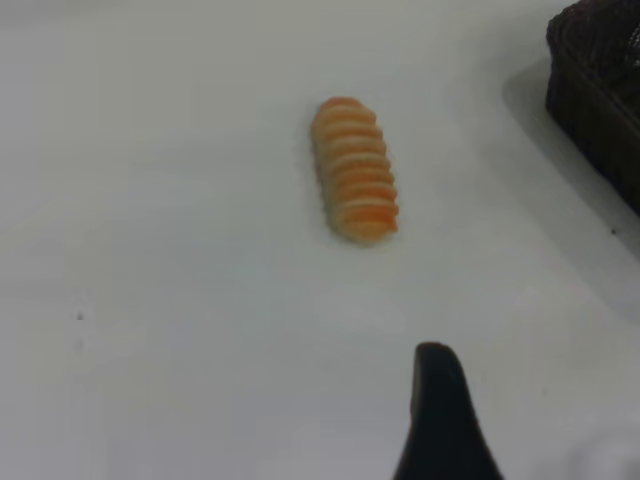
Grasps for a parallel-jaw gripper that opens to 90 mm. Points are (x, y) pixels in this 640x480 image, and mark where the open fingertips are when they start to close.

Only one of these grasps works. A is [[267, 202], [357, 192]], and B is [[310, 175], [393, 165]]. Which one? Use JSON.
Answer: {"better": "B", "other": "finger_hits_object"}

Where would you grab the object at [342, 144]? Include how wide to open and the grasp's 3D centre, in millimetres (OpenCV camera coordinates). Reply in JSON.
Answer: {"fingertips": [[309, 178], [395, 169]], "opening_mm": 82, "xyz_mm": [24, -68, 557]}

